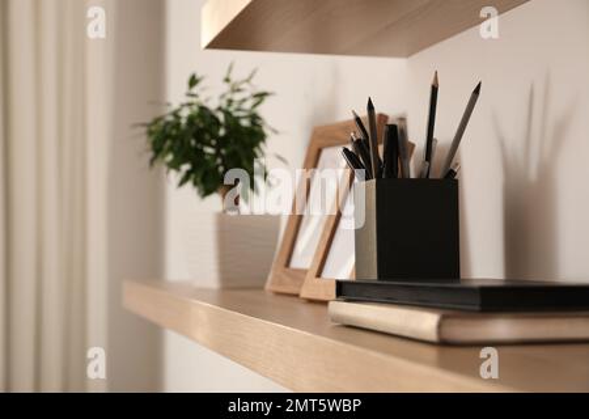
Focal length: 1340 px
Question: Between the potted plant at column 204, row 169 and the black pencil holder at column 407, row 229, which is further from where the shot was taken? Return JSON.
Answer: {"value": "potted plant"}

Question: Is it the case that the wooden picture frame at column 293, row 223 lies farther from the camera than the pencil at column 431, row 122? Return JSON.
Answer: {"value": true}

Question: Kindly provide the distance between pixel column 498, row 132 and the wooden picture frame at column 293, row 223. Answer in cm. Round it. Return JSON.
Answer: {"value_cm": 37}

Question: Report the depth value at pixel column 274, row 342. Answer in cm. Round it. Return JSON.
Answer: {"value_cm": 112}

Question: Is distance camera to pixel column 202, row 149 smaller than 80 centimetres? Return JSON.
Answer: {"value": false}

